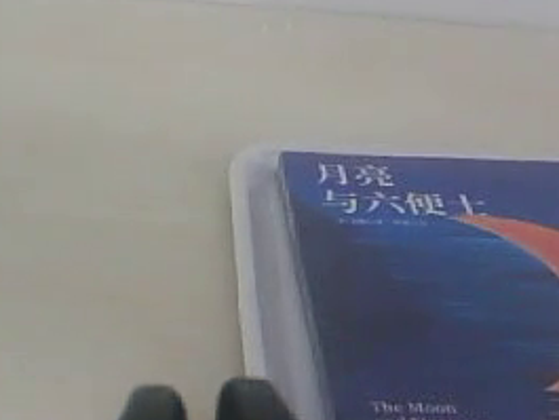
At what distance from the camera does the blue book seen at column 513, row 328 appear? It may not be in the frame, in which case answer "N/A".

16.2 in

What depth would a depth sensor at the camera report for the spot at column 498, row 315?

16.4 in

